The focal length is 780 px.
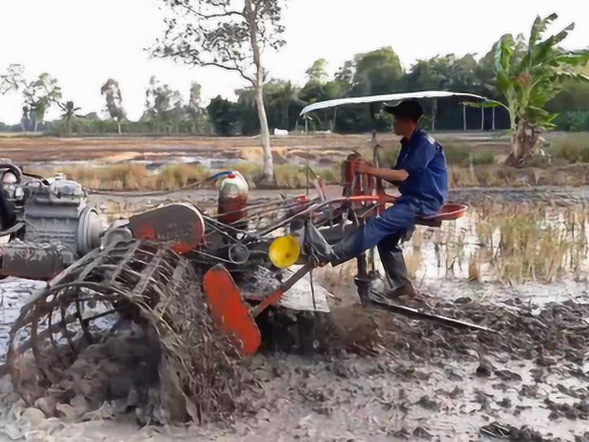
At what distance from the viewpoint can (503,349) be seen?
6459mm

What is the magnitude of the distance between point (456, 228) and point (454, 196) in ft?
18.3

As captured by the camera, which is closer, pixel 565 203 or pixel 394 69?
pixel 565 203

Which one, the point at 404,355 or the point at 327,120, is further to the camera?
the point at 327,120

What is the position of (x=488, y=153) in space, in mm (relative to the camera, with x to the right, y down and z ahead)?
(6353, -2199, 25620)

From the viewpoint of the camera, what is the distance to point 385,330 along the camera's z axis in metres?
6.69

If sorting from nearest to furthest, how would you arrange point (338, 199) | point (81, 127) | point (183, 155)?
point (338, 199), point (183, 155), point (81, 127)

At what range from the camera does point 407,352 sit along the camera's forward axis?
6.35 meters

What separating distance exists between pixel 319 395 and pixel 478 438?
115cm

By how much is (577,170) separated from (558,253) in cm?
1438

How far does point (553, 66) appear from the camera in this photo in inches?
874

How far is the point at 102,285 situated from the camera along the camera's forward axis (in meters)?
4.61

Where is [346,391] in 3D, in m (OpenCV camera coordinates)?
(0.37, 1.22, 5.55)

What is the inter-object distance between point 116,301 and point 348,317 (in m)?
2.26

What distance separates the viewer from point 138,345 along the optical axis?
596 cm

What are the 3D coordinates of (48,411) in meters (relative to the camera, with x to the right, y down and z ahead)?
(-1.55, 1.20, 4.88)

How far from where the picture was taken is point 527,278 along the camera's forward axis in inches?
358

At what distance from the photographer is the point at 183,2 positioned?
2208 centimetres

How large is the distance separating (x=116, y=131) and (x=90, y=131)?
2585 millimetres

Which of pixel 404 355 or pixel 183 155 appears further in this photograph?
pixel 183 155

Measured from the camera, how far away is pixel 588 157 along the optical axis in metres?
26.1

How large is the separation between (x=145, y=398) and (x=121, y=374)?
1.44 feet

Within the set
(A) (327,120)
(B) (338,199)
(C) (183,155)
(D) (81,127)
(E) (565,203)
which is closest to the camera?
(B) (338,199)
